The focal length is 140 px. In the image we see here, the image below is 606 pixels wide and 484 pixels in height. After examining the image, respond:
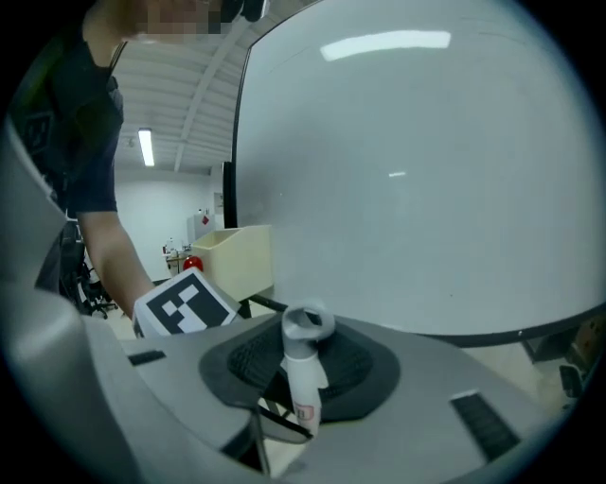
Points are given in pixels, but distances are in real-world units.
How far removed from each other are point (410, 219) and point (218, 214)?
4.027 m

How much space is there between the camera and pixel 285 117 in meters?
0.189

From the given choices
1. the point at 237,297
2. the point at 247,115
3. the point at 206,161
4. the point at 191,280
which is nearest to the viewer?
the point at 191,280

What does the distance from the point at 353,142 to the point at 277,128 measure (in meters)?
0.137

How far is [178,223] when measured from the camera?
9.054ft

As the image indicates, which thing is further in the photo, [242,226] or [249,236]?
[242,226]

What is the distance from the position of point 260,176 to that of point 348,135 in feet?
0.501

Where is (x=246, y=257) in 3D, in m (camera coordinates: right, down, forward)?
(-0.082, 0.027, 0.203)

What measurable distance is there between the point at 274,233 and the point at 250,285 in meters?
0.089

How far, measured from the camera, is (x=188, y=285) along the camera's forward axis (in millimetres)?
102

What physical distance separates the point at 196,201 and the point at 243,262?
3.964 metres

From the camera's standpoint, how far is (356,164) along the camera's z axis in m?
0.143

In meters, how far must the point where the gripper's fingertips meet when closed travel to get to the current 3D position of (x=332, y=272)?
0.080

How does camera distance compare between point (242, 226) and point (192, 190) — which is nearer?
point (242, 226)

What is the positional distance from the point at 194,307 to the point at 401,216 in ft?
0.664

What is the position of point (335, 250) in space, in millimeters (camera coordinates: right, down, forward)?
(40, 12, 166)

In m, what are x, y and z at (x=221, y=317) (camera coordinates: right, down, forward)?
(-0.068, 0.066, 0.103)

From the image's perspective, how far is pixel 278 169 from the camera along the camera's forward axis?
0.205 meters

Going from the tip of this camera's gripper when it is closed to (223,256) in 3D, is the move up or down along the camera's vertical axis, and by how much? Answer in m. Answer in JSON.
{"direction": "up", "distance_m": 0.030}

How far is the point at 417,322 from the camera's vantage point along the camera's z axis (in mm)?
117

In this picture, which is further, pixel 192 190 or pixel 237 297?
pixel 192 190

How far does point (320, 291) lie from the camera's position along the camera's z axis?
7.18 inches

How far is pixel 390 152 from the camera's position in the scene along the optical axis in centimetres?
12.1

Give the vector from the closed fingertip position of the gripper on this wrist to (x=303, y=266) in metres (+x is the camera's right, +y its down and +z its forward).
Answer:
(0.009, -0.016, 0.088)

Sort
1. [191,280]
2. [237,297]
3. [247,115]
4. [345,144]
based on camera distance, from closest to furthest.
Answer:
1. [191,280]
2. [345,144]
3. [237,297]
4. [247,115]

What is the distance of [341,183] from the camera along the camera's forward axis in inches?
6.11

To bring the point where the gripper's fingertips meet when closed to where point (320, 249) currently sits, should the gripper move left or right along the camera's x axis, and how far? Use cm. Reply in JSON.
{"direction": "right", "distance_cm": 3.1}
